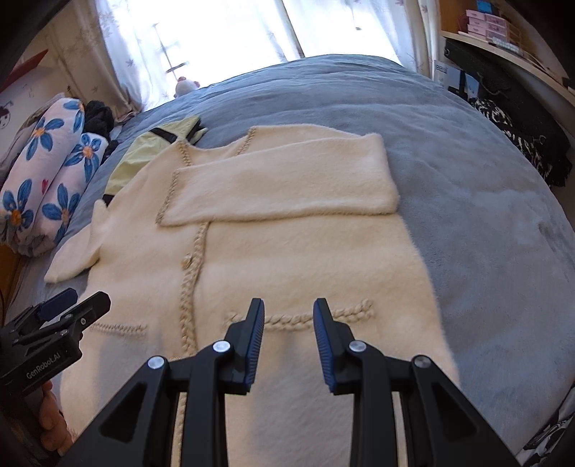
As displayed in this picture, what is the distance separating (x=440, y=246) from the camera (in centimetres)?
21.2

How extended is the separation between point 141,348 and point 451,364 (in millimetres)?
327

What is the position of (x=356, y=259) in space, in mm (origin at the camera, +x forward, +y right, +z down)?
(219, 70, 13)

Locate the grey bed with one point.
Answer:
(484, 215)

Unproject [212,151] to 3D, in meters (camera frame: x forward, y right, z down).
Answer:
(0.427, -0.166, -0.210)

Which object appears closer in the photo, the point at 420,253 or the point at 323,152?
the point at 420,253

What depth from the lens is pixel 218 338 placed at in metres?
0.19

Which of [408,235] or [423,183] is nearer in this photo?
[408,235]

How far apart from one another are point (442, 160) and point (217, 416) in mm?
429

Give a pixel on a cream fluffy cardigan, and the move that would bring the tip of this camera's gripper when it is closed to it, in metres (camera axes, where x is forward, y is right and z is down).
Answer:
(288,258), offset (0.107, -0.001, -0.024)

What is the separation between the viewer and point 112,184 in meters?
0.42

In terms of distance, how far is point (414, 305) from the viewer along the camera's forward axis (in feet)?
0.59

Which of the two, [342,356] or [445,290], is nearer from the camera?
[342,356]

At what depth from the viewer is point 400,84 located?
1.598 ft

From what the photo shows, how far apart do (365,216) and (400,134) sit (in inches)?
9.63

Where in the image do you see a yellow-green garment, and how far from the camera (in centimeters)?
(151, 151), 46.8 centimeters

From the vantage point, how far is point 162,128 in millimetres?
519

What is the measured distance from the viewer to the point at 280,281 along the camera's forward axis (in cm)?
21.9

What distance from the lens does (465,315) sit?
163 millimetres

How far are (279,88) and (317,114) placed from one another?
262 mm
